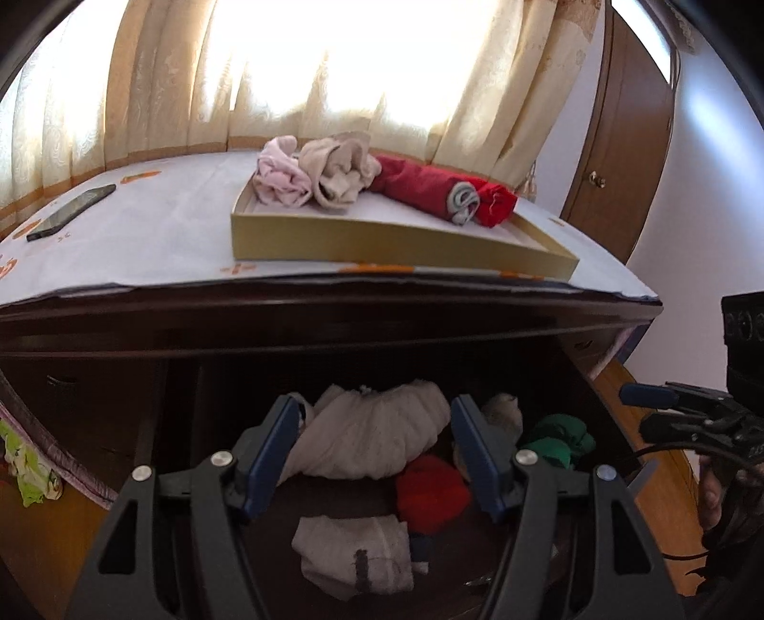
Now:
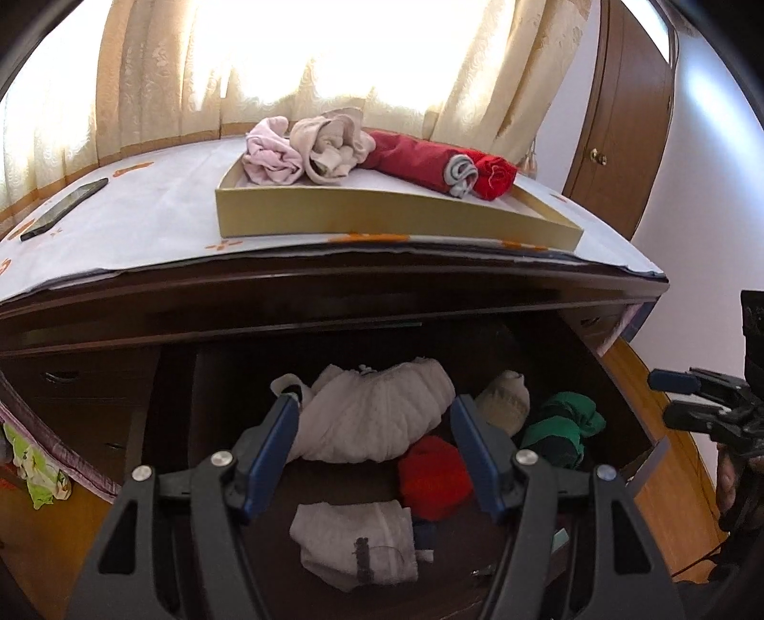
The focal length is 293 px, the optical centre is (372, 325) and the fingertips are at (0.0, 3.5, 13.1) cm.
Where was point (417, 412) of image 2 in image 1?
[414, 432]
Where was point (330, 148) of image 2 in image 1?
[339, 173]
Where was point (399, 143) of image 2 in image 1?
[404, 169]
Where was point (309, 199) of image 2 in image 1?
[320, 228]
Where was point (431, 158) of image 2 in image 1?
[435, 186]
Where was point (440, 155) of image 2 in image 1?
[443, 182]
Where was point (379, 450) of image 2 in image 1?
[378, 468]
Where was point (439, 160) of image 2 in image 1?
[442, 188]
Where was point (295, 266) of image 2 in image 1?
[305, 293]
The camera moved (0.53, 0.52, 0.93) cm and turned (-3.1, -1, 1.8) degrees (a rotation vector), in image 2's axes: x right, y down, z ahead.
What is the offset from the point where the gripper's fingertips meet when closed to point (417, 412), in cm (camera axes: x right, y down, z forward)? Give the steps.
In image 1: (414, 432)
Lens distortion: small
Without the rotation = (414, 432) rotated by (3.1, 1, -1.8) degrees = (421, 413)
Parallax in x = 421 − 417 = 4 px, too small to triangulate
Estimated depth ≈ 19.1 cm
Right of the camera ≈ 3.0 cm
Down from the camera ≈ 5.9 cm
Offset = (right, down, depth) − fingertips = (3.0, 5.9, 19.1) − (0.0, 3.5, 13.1) = (3.0, 2.4, 6.0) cm
Is that point where the fingertips would close? no
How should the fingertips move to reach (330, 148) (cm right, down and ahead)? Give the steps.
In image 1: (339, 173)
Lens distortion: too large to triangulate
Estimated depth ≈ 19.9 cm
Right of the camera ≈ -3.4 cm
Down from the camera ≈ -14.0 cm
Offset = (right, down, depth) − fingertips = (-3.4, -14.0, 19.9) − (0.0, 3.5, 13.1) = (-3.4, -17.5, 6.8) cm
Is that point where the fingertips would close? no
